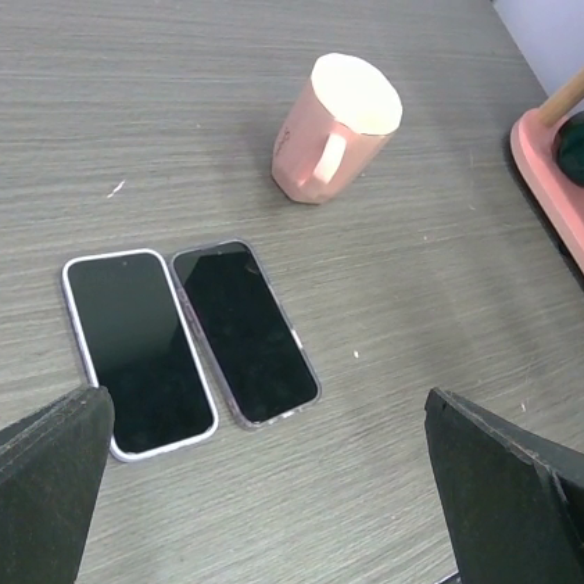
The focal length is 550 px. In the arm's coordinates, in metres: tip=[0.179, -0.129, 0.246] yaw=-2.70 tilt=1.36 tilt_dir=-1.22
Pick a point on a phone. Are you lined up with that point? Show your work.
Phone: pixel (138, 353)
Where the gripper would land if lowered straight down: (128, 519)
Error right in the picture: about -0.009 m
Error up in the picture: about 0.108 m
Picture right, in the arm's axes = (cos(yaw), sin(yaw)) = (cos(-2.70), sin(-2.70)) = (-0.904, -0.427)
Picture up, in the arm's axes = (-sin(yaw), cos(yaw)) = (0.427, -0.904)
Move = error right * picture right + error up * picture up = -0.009 * (-0.904, -0.427) + 0.108 * (0.427, -0.904) = (0.054, -0.094) m
Target = tip + move = (0.179, -0.129) + (0.054, -0.094) = (0.233, -0.223) m
Distance to move = sqrt(0.054^2 + (-0.094)^2) = 0.108 m
Lined up (within 0.02 m)? 0.108 >= 0.02, so no
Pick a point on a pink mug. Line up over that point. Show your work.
Pink mug: pixel (344, 114)
Where the gripper would land if lowered straight down: (128, 519)
Error right in the picture: about 0.108 m
Error up in the picture: about 0.282 m
Picture right, in the arm's axes = (cos(yaw), sin(yaw)) = (cos(-2.70), sin(-2.70)) = (-0.904, -0.427)
Picture up, in the arm's axes = (-sin(yaw), cos(yaw)) = (0.427, -0.904)
Move = error right * picture right + error up * picture up = 0.108 * (-0.904, -0.427) + 0.282 * (0.427, -0.904) = (0.023, -0.301) m
Target = tip + move = (0.179, -0.129) + (0.023, -0.301) = (0.202, -0.430) m
Distance to move = sqrt(0.023^2 + (-0.301)^2) = 0.302 m
Lined up already (within 0.02 m)? 0.302 >= 0.02, so no
